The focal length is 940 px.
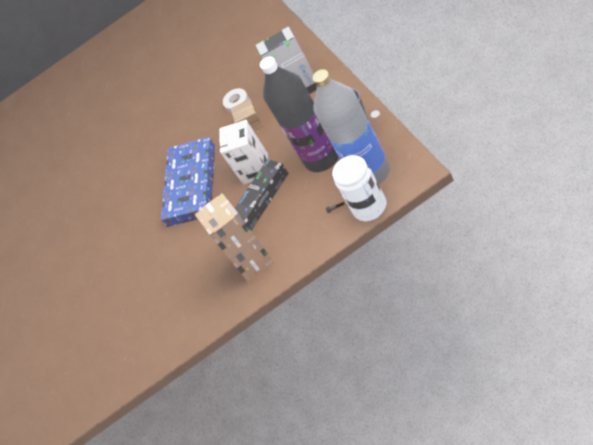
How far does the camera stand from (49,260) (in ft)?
7.386

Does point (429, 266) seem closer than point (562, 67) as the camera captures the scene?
Yes

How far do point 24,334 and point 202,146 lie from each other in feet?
1.959

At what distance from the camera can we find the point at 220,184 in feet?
7.144

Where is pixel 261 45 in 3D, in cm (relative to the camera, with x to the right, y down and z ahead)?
(-7.9, -40.0, 212.3)

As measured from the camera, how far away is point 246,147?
2051 mm

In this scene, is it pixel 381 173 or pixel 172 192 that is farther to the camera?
pixel 172 192

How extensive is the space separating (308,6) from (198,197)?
2.002 meters

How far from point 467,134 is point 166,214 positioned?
1.425 meters

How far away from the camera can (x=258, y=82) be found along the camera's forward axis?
7.634 feet

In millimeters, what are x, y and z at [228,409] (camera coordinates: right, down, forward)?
(-215, 590, 2964)

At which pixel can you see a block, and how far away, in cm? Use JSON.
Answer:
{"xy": [247, 114], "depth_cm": 219.6}

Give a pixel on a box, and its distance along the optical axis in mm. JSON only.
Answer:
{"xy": [187, 181], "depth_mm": 2178}

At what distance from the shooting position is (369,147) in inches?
75.46

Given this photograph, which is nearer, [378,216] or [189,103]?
[378,216]

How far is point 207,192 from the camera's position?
2.140 metres

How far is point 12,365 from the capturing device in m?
2.104

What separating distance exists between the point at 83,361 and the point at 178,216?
15.00 inches

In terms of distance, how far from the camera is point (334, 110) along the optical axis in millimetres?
1820
